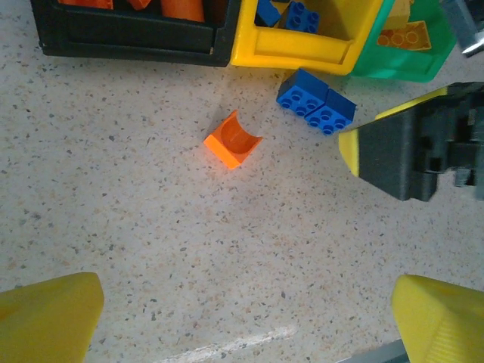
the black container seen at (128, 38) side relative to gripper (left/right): left
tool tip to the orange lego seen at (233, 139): 15cm
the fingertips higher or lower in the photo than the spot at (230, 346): higher
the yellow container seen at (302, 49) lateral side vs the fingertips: right
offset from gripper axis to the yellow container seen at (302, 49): 4cm right and 6cm up
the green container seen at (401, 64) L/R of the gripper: right
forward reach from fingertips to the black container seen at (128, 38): 14cm
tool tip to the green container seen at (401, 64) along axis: 24cm
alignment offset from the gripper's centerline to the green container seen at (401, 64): 15cm right and 4cm up
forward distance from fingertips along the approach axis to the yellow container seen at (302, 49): 19cm
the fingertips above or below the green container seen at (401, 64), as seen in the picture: below
